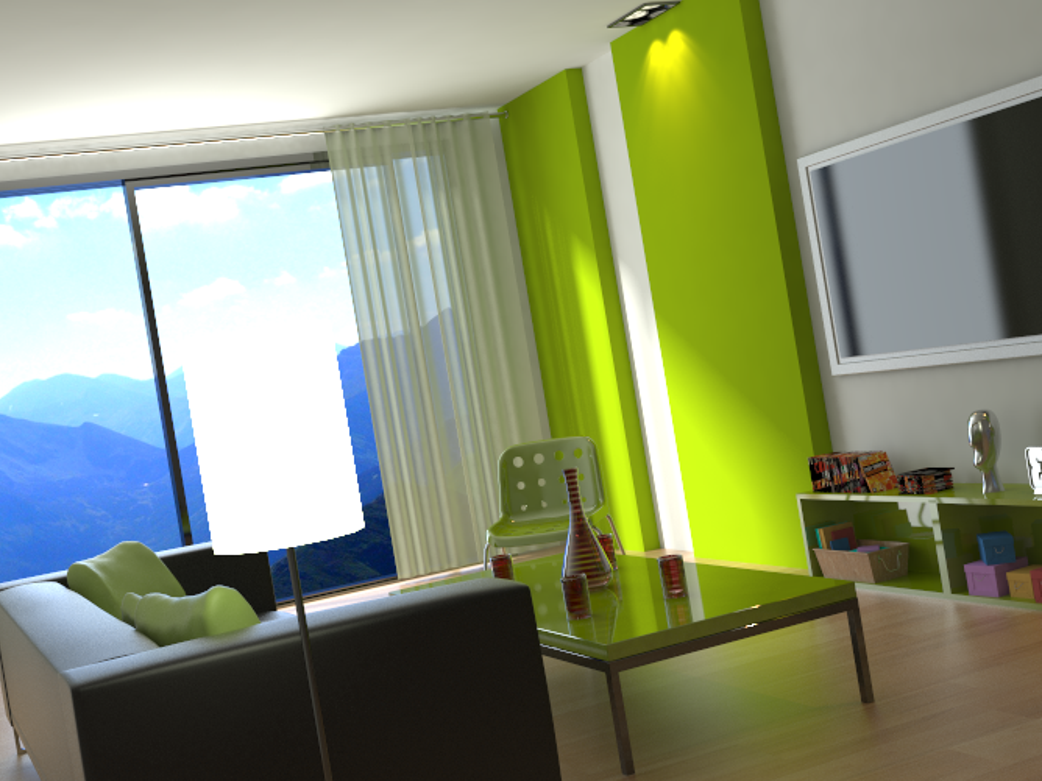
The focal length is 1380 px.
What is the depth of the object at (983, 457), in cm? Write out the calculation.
Edge pixels: (982, 409), (989, 494)
Actual size ≈ 30.4 cm
Size in pixels = sqrt((989 - 982)^2 + (494 - 409)^2) = 85 px
Depth = focal length * actual size / size in pixels = 1380 * 30.4 / 85 = 493.6 cm
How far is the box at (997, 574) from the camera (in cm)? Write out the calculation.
Edge pixels: (963, 568), (1027, 563)
Actual size ≈ 23.1 cm
Size in pixels = sqrt((1027 - 963)^2 + (568 - 563)^2) = 64 px
Depth = focal length * actual size / size in pixels = 1380 * 23.1 / 64 = 498.1 cm
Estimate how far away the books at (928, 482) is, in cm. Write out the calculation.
Edge pixels: (897, 482), (953, 480)
Actual size ≈ 21.3 cm
Size in pixels = sqrt((953 - 897)^2 + (482 - 480)^2) = 56 px
Depth = focal length * actual size / size in pixels = 1380 * 21.3 / 56 = 524.9 cm
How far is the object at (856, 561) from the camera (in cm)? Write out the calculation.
Edge pixels: (817, 560), (908, 560)
Actual size ≈ 37.3 cm
Size in pixels = 908 - 817 = 91 px
Depth = focal length * actual size / size in pixels = 1380 * 37.3 / 91 = 565.6 cm
